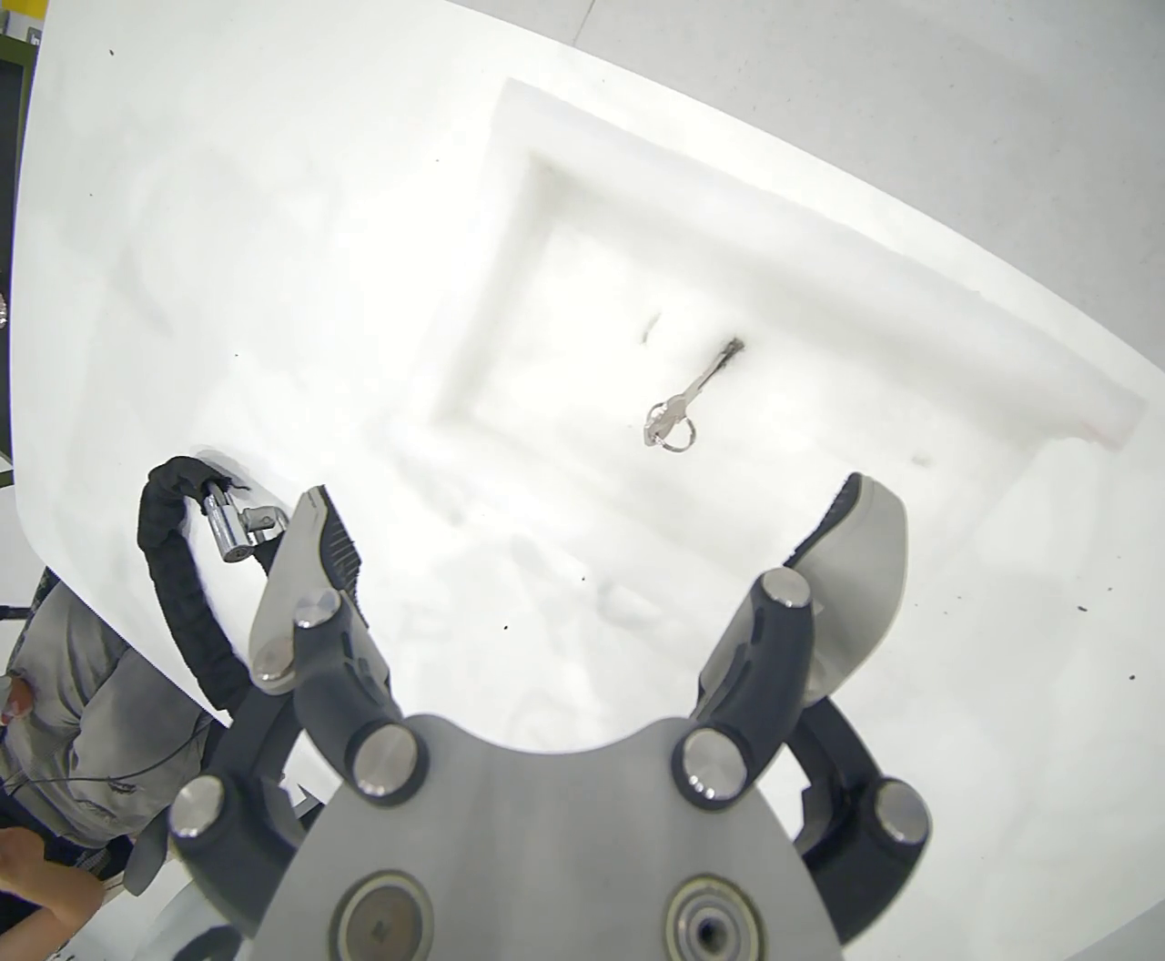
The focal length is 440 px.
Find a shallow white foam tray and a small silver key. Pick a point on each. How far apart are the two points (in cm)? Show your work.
Shallow white foam tray: pixel (608, 261), depth ≈ 19.0 cm
Small silver key: pixel (665, 415), depth ≈ 19.9 cm
Gap in the image plane ≈ 7.2 cm
Depth gap = 19.9 − 19.0 = 0.9 cm
Distance = √(gap in the image plane² + depth gap²) = √(7.2² + 0.9²) = 7.3 cm
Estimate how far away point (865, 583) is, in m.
0.082
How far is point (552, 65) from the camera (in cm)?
18.7
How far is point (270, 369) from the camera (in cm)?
27.8
